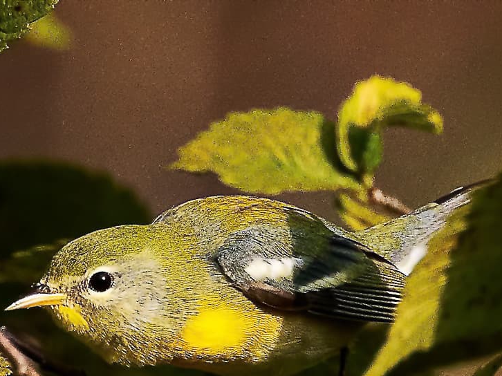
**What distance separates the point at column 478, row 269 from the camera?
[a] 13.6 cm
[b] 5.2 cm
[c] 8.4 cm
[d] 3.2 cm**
a

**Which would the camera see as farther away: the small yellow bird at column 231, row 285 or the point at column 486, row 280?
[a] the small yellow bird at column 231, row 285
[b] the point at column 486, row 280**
a

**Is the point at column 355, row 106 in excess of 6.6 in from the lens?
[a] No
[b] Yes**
b

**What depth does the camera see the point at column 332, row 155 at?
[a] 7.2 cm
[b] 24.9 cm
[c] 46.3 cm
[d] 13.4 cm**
b

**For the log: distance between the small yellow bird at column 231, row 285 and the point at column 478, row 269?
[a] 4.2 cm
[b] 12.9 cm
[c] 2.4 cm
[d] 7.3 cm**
b

